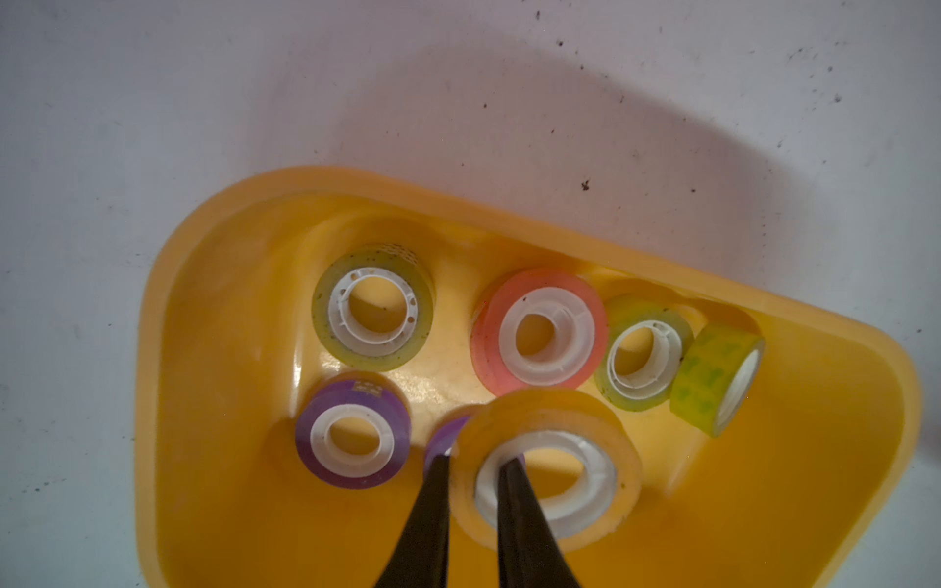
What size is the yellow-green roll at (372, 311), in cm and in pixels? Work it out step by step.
Actual size ≈ 4.9 cm
Opposite edges: (372, 245), (372, 371)
Size in pixels = 371 − 245 = 126 px
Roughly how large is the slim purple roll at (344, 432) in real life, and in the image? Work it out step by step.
Actual size ≈ 5.4 cm
Opposite edges: (295, 429), (410, 438)
Size in pixels = √((410 − 295)² + (438 − 429)²) = 115 px
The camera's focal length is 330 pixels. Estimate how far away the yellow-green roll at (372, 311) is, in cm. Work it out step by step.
Depth = focal length × actual size / size in pixels = 330 × 4.9 / 126 = 12.8 cm
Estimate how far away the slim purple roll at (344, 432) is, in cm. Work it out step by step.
Depth = focal length × actual size / size in pixels = 330 × 5.4 / 115 = 15.5 cm
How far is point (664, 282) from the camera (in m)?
0.09
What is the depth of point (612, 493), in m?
0.10
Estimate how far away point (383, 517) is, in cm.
16.6
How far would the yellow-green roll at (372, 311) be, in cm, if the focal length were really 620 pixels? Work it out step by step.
Depth = focal length × actual size / size in pixels = 620 × 4.9 / 126 = 24.1 cm
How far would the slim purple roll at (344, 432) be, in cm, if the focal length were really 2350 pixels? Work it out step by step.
Depth = focal length × actual size / size in pixels = 2350 × 5.4 / 115 = 110.3 cm
